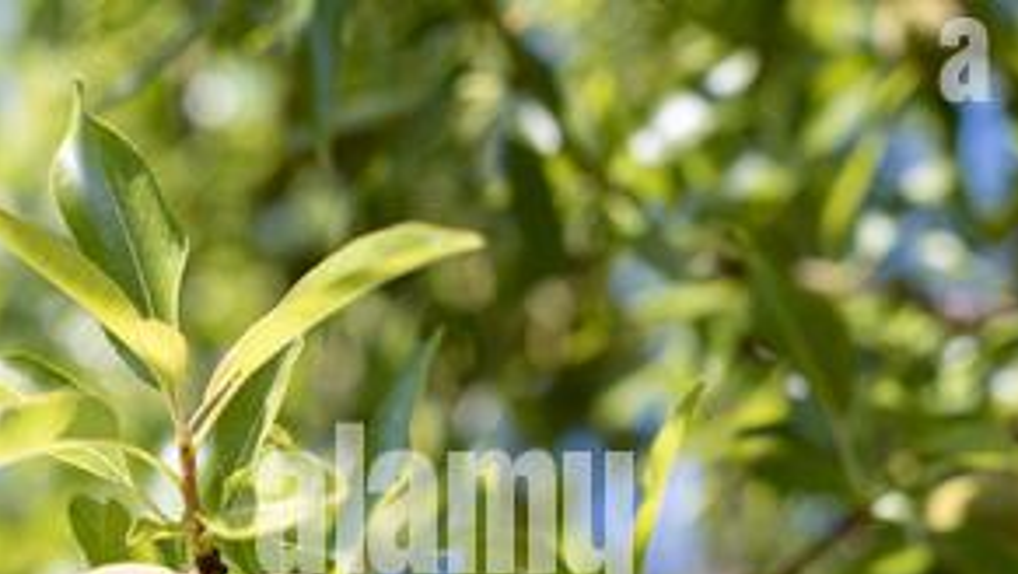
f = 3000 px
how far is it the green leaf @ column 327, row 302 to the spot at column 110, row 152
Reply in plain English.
Measured point to point, the green leaf @ column 327, row 302 and the spot at column 110, row 152 are 6.3 centimeters apart.
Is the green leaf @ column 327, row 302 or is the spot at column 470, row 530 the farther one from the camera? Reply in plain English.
Between the spot at column 470, row 530 and the green leaf @ column 327, row 302, the one that lies farther from the camera is the spot at column 470, row 530.
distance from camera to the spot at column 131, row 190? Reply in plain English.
The distance between the lens and the spot at column 131, row 190 is 56.1 centimeters.
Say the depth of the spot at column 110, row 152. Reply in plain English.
The depth of the spot at column 110, row 152 is 56.4 centimeters.
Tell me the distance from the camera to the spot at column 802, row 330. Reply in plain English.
The distance between the camera and the spot at column 802, row 330 comes out to 71.4 centimeters.
